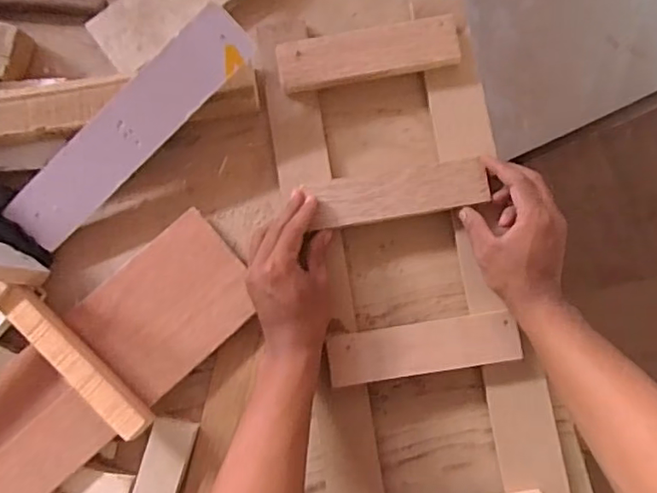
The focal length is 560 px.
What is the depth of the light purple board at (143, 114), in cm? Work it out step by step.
Opposite edges: (25, 233), (237, 22)
True size: about 29.8 cm
Size in the image = sqrt((237 - 25)^2 + (233 - 22)^2) = 299 px
Depth = focal length * true size / size in the image = 560 * 29.8 / 299 = 55.8 cm
